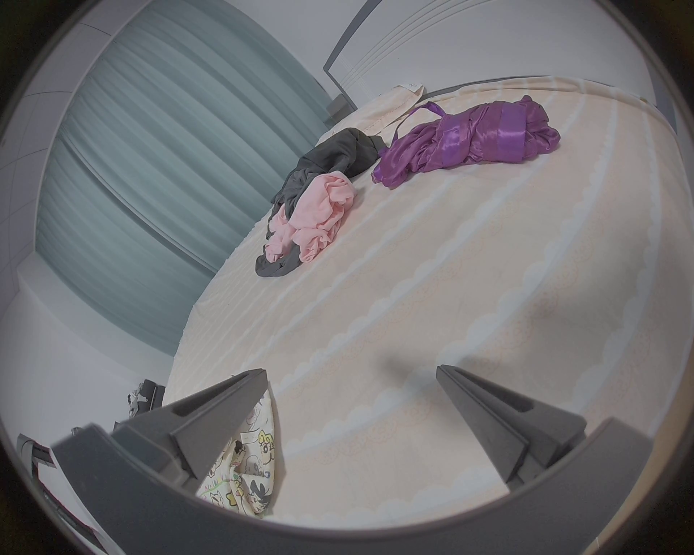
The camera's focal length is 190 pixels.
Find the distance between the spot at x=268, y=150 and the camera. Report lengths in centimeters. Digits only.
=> 117.1
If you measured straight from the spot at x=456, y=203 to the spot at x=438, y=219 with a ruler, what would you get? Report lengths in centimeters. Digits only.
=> 3.1
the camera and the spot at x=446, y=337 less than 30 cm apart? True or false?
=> True
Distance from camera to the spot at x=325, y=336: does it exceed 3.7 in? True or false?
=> True
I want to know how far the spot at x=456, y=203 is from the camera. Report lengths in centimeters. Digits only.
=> 18.8
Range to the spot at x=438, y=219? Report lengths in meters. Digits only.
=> 0.194
